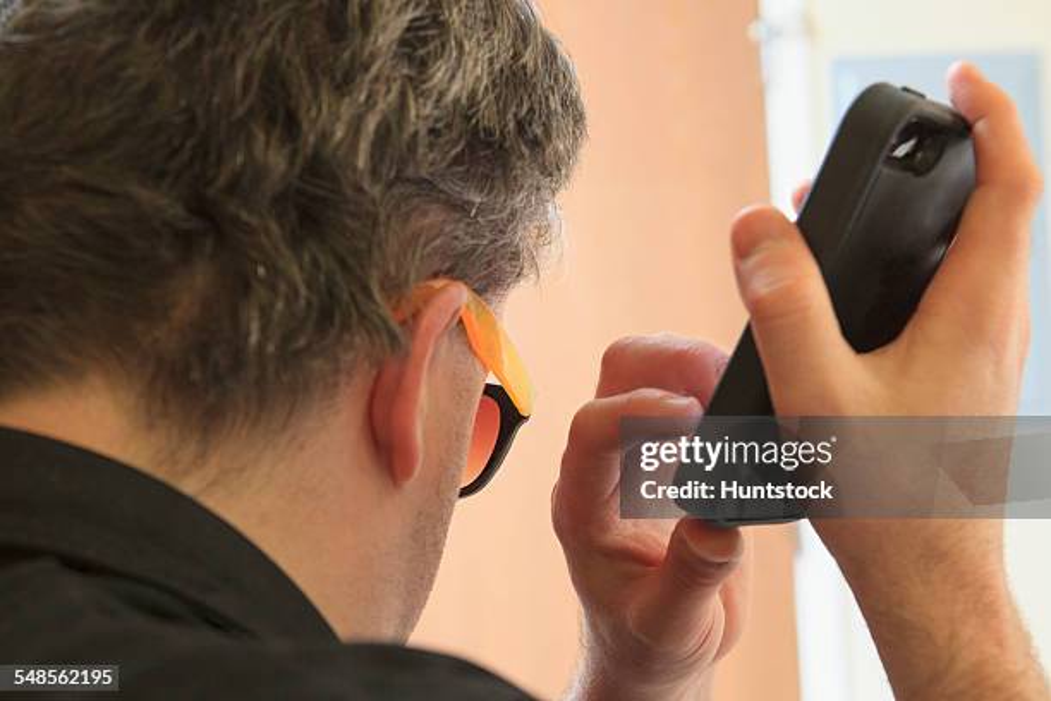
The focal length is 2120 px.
| the black mobile phone real-world length | 12.5 cm |
| the black mobile phone distance from lens | 56.0 cm |
